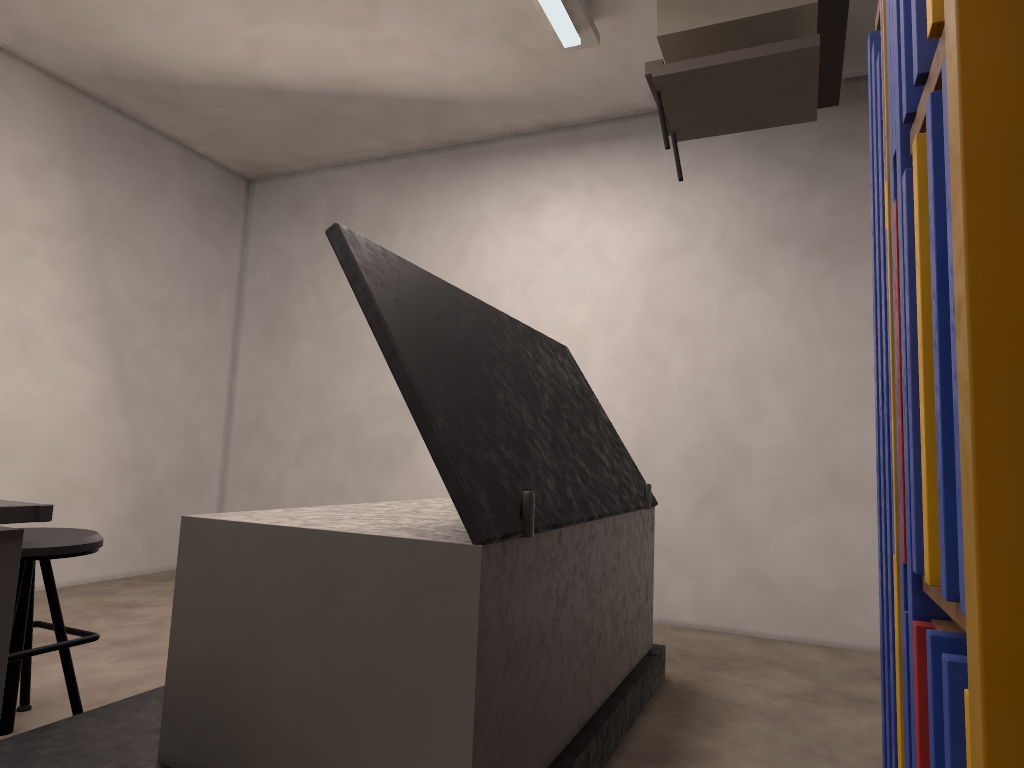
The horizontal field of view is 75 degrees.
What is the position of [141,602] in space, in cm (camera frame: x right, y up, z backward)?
(-226.7, -133.7, -407.2)

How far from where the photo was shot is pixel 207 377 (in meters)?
5.503

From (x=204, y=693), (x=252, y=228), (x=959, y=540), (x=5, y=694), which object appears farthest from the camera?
(x=252, y=228)

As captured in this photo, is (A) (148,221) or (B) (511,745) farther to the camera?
(A) (148,221)

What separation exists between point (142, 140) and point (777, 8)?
14.644 feet

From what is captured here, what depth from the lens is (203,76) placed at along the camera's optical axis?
14.189 ft

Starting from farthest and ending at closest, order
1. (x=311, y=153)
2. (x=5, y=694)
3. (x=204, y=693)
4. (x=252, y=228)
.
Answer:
(x=252, y=228) > (x=311, y=153) > (x=5, y=694) > (x=204, y=693)

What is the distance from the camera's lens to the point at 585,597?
210.6cm

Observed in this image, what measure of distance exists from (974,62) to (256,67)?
4638 mm

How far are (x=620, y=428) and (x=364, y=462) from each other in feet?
6.597

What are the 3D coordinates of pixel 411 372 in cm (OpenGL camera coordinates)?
(-23.7, 2.7, -156.7)

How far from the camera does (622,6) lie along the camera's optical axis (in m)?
3.499

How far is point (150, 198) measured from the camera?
5032 mm

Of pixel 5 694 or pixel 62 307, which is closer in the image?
pixel 5 694

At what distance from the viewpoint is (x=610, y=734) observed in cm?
217.8

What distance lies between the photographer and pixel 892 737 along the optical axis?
1.266 metres

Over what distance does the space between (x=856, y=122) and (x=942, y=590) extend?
3989mm

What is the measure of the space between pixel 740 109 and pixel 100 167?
4.262 m

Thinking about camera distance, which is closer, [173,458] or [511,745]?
[511,745]

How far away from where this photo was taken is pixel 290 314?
18.275 ft

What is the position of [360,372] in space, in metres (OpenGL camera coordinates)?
(-1.187, 0.090, -5.214)

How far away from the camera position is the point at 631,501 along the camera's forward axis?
268.2cm

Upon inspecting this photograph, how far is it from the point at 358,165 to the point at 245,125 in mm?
899
